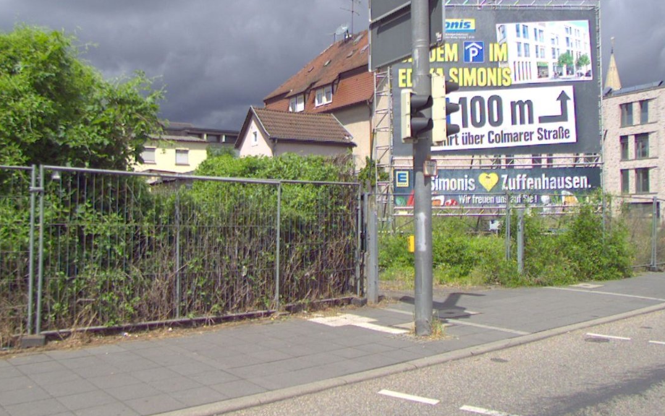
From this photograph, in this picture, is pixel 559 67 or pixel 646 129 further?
pixel 646 129

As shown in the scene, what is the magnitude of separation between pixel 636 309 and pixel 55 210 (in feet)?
29.6

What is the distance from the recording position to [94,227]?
291 inches

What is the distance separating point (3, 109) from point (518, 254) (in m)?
11.0

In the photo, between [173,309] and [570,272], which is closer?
[173,309]

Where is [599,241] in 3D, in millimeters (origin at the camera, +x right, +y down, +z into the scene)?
(6257, 775, 15330)

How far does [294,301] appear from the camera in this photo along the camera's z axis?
30.2 ft

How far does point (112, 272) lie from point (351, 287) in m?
4.38

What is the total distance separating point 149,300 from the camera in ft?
24.7

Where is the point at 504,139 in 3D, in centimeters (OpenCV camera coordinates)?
(479, -185, 1795)

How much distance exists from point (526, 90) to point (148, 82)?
13.1 meters

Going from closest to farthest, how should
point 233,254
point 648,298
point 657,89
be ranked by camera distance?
point 233,254 < point 648,298 < point 657,89

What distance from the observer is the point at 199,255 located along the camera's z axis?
8.07 metres

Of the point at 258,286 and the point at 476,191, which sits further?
the point at 476,191

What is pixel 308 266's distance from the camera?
377 inches

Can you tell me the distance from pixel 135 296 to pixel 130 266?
38cm

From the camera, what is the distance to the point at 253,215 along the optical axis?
8.95m

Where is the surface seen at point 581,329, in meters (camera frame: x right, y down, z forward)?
(3.30, 1.57, 8.63)

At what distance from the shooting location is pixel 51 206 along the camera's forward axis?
7.04 metres

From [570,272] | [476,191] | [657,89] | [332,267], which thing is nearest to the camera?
[332,267]

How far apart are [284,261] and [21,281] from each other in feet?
12.5

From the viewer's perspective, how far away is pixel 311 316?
28.9ft

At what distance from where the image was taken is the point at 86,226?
7049 mm
